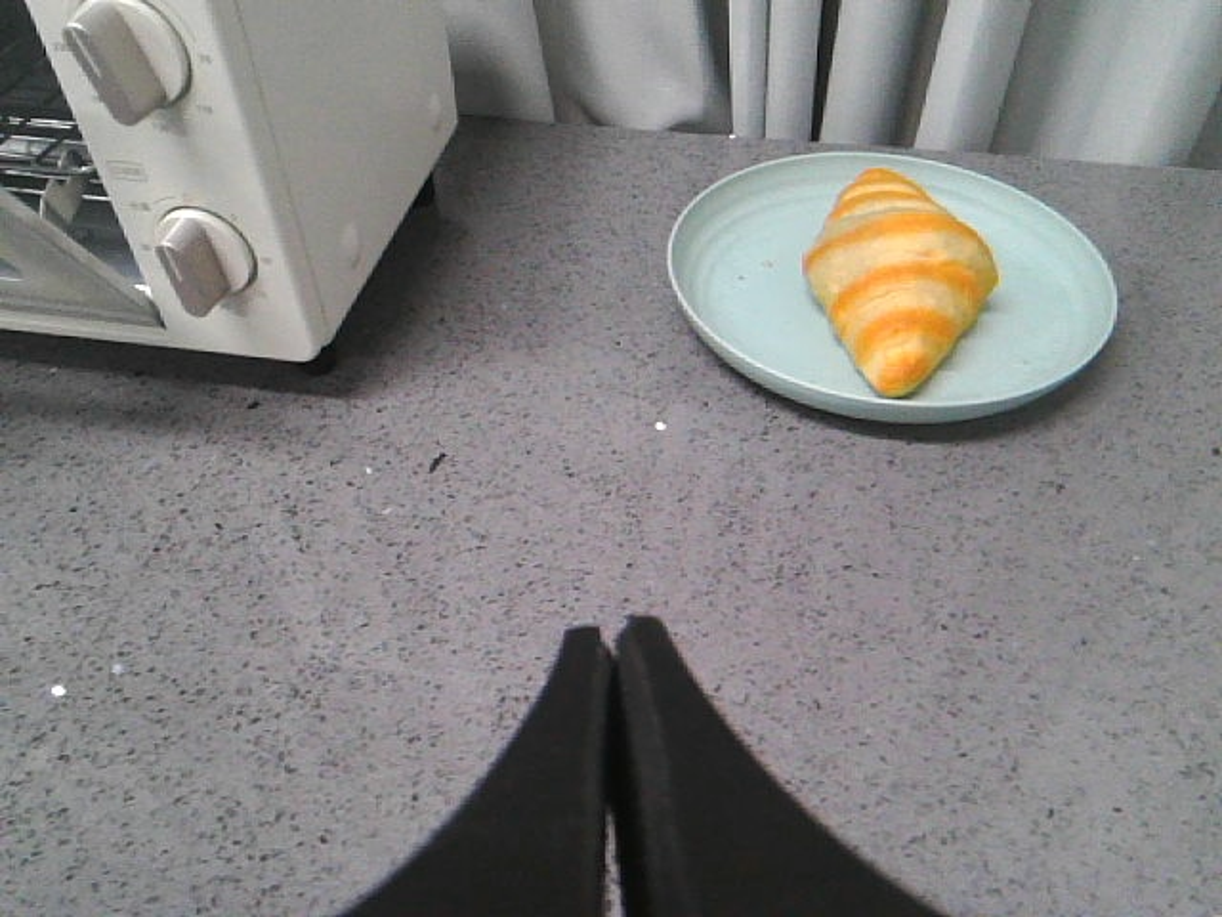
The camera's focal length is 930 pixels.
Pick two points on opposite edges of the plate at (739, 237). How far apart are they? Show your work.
Physical span ≈ 19.7 cm
Opposite edges: (674, 288), (1114, 288)
Span in the image = 1114 − 674 = 440 px
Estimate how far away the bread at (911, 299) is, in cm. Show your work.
Physical span ≈ 8.1 cm
Opposite edges: (824, 228), (960, 339)
Span in the image = √((960 − 824)² + (339 − 228)²) = 176 px
Depth = focal length × physical span / span in the image = 930 × 8.1 / 176 = 42.8 cm
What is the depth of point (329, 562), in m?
0.35
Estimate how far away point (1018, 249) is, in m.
0.47
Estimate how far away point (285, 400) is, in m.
0.41
